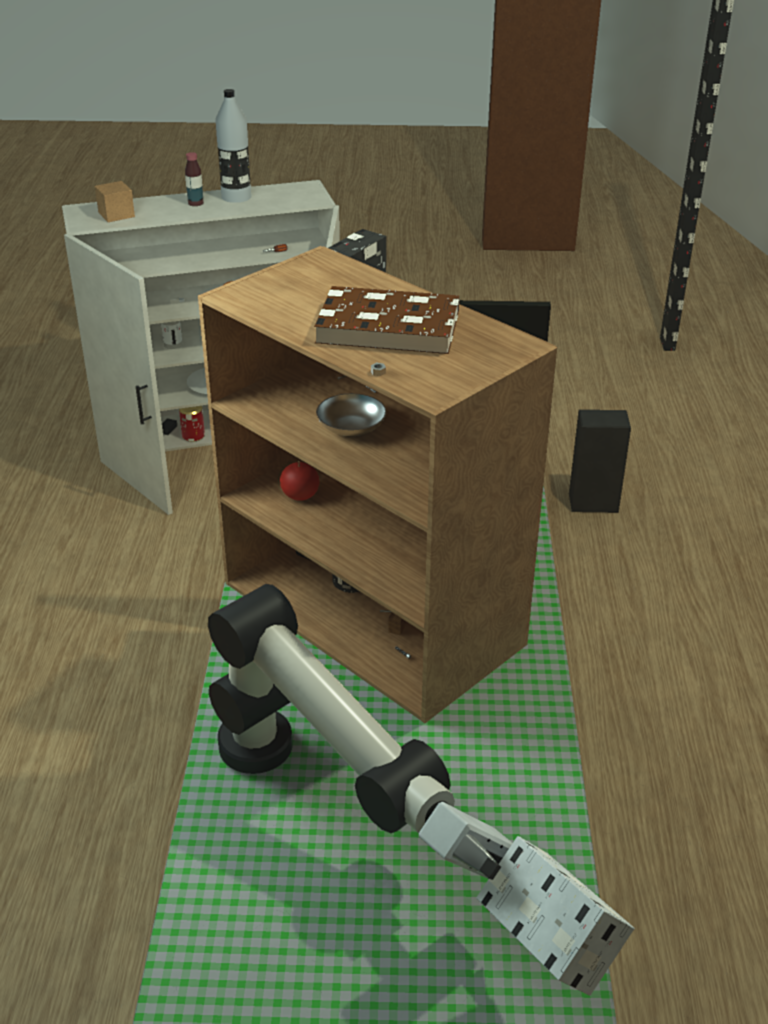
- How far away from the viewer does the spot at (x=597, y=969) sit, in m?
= 1.41
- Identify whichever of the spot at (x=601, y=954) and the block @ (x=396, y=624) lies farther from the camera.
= block @ (x=396, y=624)
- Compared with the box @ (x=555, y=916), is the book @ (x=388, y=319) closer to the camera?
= no
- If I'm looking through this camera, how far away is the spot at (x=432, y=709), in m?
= 1.99
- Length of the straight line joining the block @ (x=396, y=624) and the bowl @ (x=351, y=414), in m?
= 0.39
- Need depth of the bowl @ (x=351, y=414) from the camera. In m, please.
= 2.01
